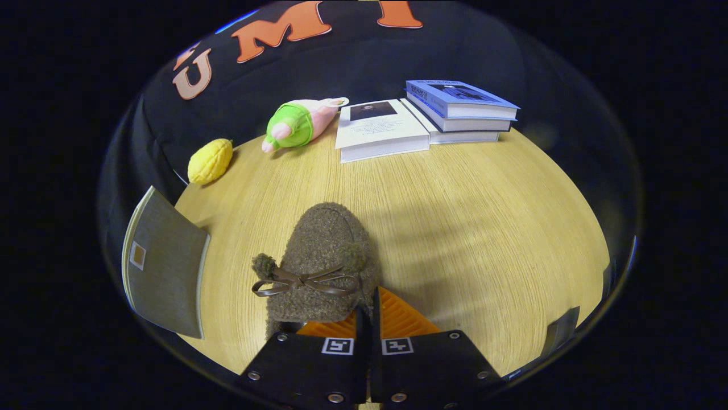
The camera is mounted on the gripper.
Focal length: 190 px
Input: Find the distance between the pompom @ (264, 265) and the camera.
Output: About 0.113 m.
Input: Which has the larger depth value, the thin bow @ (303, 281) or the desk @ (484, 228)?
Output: The desk is deeper.
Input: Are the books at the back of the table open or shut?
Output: The books are shut.
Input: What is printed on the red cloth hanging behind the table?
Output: The cloth is black, not red; it has orange letters on it
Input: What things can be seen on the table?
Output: Books, a fuzzy brown shoe, a yellow lemon-like object, a pink and green plush toy
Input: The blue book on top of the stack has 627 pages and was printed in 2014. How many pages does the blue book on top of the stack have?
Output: The blue book has 627 pages.
